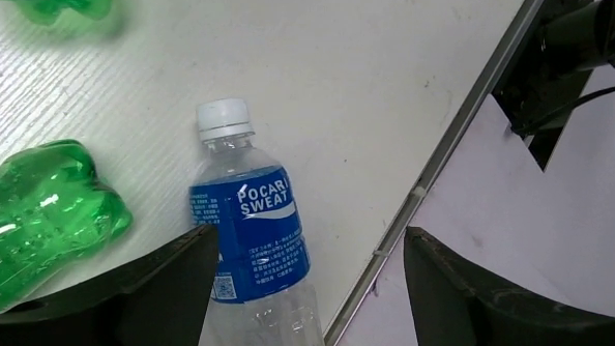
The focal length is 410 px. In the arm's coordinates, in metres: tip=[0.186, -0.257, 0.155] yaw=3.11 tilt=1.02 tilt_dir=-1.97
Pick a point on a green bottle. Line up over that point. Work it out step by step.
Green bottle: pixel (60, 215)
Where the gripper would land: (235, 224)
Offset right in the image ≈ -0.083 m
Offset up in the image ≈ 0.005 m
Image right, in the arm's axes = (cos(yaw), sin(yaw)) = (cos(3.11), sin(3.11)) = (-1.000, 0.032)
Image up, in the arm's axes = (-sin(yaw), cos(yaw)) = (-0.032, -1.000)
Move = offset right × image right + offset up × image up = -0.083 × (-1.000, 0.032) + 0.005 × (-0.032, -1.000) = (0.083, -0.008) m
Target = tip + move = (0.186, -0.257) + (0.083, -0.008) = (0.269, -0.265) m
Length of the move = √(0.083² + (-0.008)²) = 0.083 m
Already lined up (within 0.02 m)? 0.083 ≥ 0.02, so no
